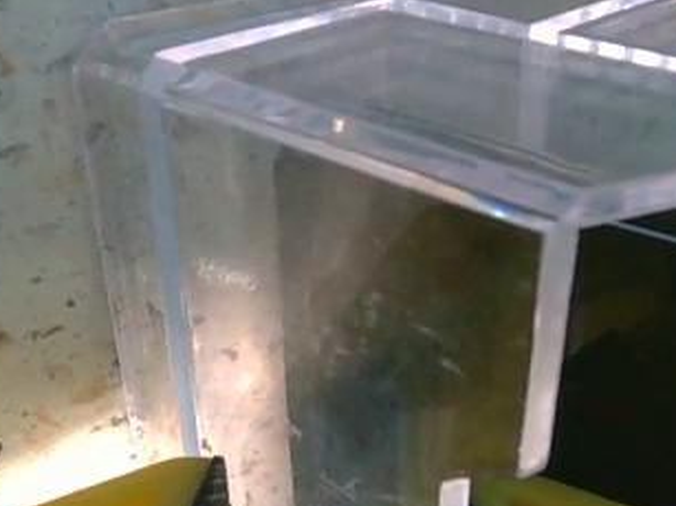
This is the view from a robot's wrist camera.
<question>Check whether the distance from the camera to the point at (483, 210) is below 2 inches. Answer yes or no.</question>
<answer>no</answer>
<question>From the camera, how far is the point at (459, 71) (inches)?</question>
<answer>It's roughly 3.1 inches from the lens.</answer>
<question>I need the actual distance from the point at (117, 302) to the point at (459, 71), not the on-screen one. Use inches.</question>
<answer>Roughly 1.8 inches.</answer>
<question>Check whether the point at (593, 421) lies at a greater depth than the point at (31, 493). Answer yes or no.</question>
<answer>no</answer>
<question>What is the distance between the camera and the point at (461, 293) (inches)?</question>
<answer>It's 2.8 inches away.</answer>
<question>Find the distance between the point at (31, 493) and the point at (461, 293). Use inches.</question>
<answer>Approximately 2.3 inches.</answer>
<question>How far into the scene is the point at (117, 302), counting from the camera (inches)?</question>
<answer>The camera is 3.7 inches from the point at (117, 302).</answer>
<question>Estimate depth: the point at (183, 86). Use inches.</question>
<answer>Approximately 3.1 inches.</answer>
